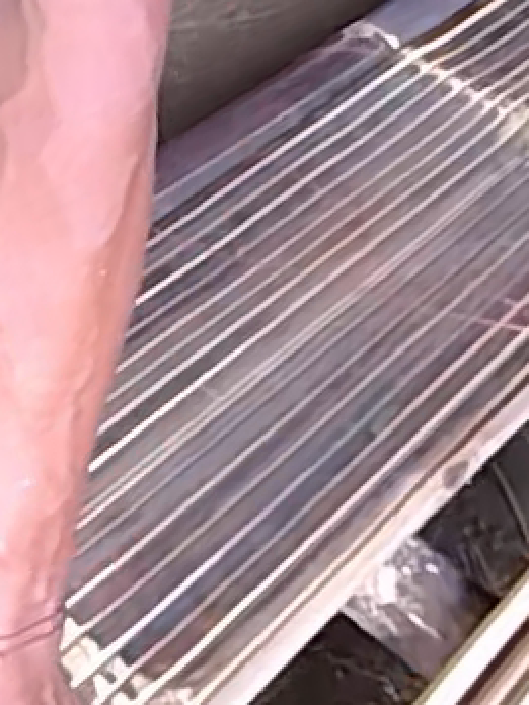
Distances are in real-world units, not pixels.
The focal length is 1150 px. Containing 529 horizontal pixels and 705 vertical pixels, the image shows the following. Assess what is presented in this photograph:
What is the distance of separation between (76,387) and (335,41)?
0.465 metres

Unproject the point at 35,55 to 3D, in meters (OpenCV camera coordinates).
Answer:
(-0.059, -0.077, 0.291)

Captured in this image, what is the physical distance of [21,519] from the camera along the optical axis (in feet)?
1.148

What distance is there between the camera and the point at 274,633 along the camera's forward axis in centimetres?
47.9

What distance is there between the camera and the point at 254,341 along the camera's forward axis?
576 mm

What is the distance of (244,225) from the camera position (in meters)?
0.632

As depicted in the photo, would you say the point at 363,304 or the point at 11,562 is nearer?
the point at 11,562

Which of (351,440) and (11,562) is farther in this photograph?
(351,440)

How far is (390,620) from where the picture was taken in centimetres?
50.4

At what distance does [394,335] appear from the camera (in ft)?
1.908

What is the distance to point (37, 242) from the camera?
0.310 meters

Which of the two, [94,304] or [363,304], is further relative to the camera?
[363,304]

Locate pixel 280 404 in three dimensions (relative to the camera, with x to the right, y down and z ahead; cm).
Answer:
(0.7, 2.4, 55.3)

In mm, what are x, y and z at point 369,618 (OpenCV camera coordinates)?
(44, 114, 509)

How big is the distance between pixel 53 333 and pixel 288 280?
285 millimetres

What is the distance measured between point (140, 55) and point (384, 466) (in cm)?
28.0

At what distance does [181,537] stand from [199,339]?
119 millimetres

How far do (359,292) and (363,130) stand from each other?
148 mm

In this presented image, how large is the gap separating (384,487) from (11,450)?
0.736 ft

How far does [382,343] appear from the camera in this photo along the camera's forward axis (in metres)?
0.579

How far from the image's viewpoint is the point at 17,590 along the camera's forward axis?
356 millimetres
